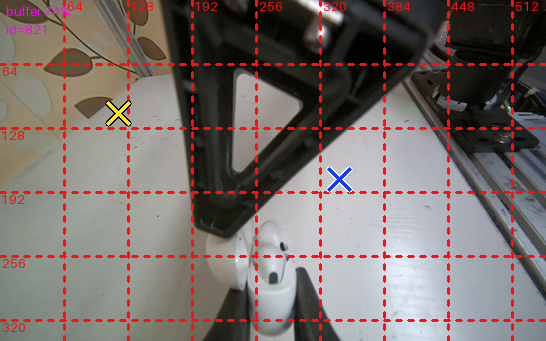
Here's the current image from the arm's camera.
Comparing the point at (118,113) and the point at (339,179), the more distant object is the point at (118,113).
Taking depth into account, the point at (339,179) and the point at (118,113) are 52.9 centimetres apart.
